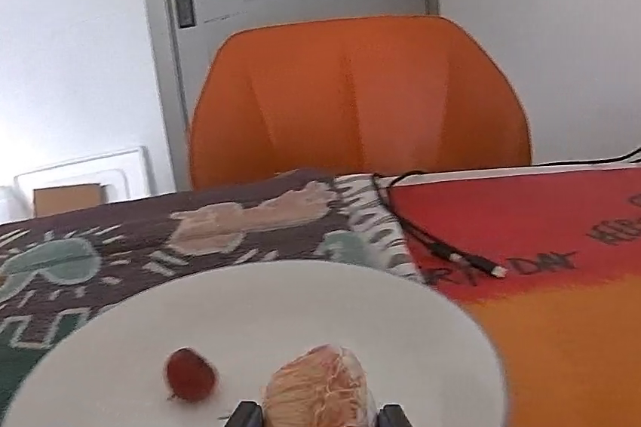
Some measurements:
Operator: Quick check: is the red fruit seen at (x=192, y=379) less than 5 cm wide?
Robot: yes
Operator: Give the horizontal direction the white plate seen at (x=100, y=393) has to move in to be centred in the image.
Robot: right
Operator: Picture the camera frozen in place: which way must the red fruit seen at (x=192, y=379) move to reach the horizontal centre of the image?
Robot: right
